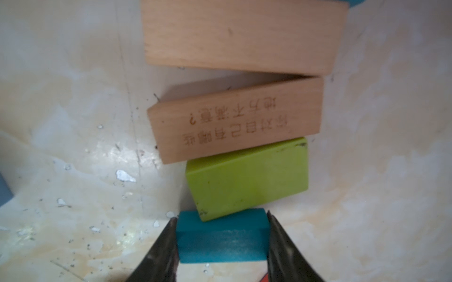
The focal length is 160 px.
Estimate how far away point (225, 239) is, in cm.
8.3
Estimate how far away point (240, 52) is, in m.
0.061
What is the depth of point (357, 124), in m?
0.094
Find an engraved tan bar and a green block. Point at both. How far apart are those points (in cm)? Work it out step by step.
Engraved tan bar: at (235, 122), depth ≈ 7.1 cm
Green block: at (246, 178), depth ≈ 8.1 cm
Offset across the image ≈ 2.7 cm
Depth offset = 8.1 - 7.1 = 1.0 cm
Distance = √(offset across the image² + depth offset²) = √(2.7² + 1.0²) = 2.9 cm
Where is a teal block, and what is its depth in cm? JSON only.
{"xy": [221, 241], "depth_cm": 8.3}
